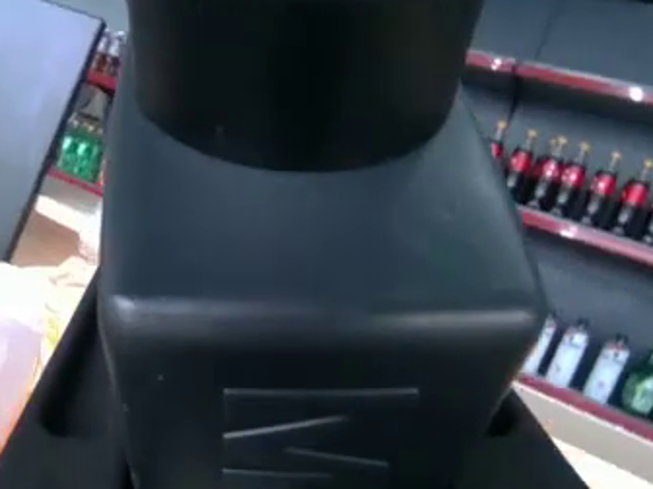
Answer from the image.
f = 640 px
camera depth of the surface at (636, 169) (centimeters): 225.5
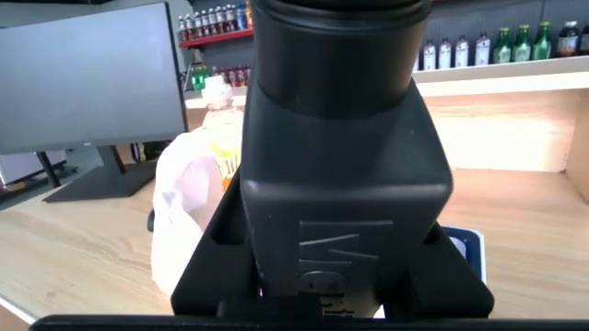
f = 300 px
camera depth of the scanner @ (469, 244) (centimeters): 28.4
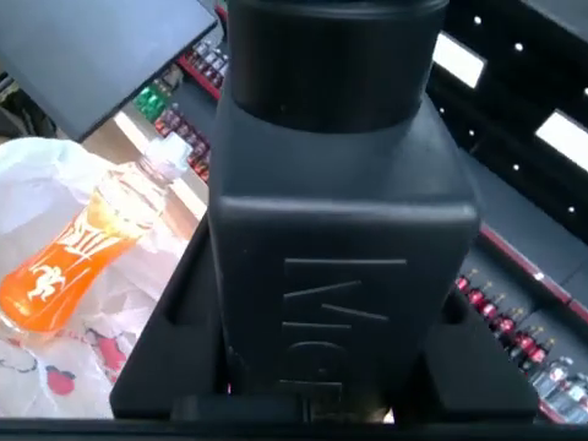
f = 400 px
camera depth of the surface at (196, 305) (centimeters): 8.3
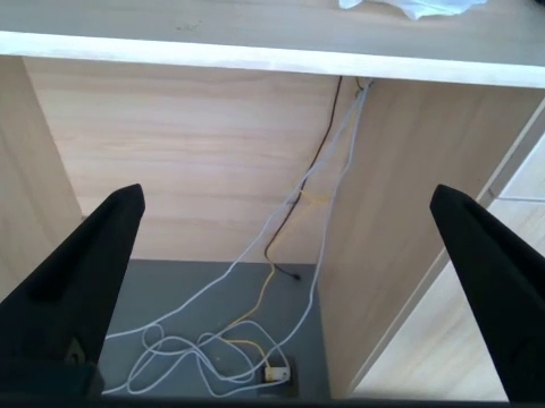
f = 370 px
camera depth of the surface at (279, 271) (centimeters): 130.1
